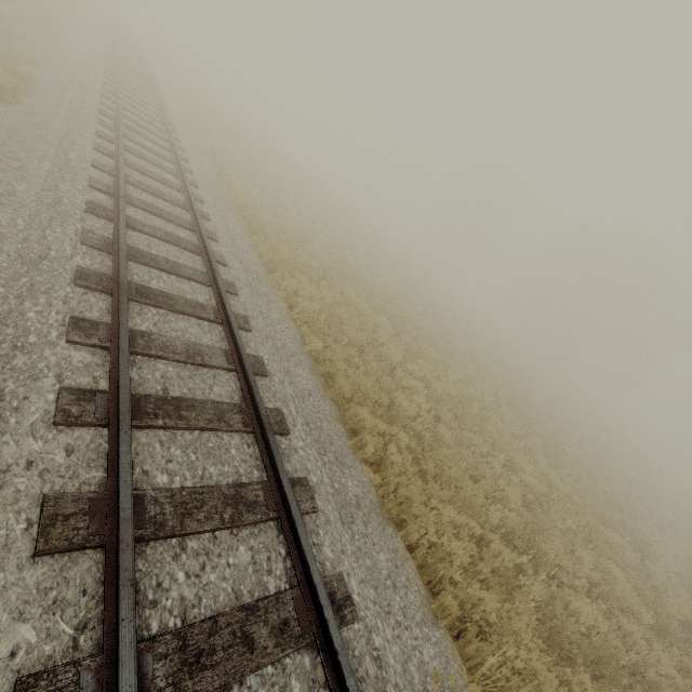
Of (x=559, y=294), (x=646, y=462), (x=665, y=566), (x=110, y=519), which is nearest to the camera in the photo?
(x=110, y=519)

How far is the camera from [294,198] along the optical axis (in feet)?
65.3

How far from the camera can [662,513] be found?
18.3m

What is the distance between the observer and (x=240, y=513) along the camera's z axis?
3.38m

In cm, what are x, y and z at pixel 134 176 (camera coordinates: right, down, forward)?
(-486, -389, 796)

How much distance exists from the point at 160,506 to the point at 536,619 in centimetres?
654

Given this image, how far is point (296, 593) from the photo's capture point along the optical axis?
10.3ft

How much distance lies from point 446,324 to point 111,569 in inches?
768

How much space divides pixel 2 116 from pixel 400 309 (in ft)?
42.9

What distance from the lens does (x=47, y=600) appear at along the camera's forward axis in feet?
7.24

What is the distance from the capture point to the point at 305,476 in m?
4.33

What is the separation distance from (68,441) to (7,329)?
152cm

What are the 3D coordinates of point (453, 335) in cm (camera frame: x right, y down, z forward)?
(583, -56, 1877)

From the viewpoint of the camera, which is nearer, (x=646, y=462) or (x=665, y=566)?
(x=665, y=566)

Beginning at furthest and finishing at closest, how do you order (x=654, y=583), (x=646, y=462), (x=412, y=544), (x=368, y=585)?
(x=646, y=462) > (x=654, y=583) > (x=412, y=544) > (x=368, y=585)

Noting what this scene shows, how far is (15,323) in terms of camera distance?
3557mm

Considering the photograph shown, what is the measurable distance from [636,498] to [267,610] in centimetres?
2074

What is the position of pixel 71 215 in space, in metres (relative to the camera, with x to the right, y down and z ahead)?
(-4.27, -2.03, 5.39)

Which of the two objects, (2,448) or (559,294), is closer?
(2,448)

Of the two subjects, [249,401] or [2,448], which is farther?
[249,401]

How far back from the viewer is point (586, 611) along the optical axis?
20.4 feet
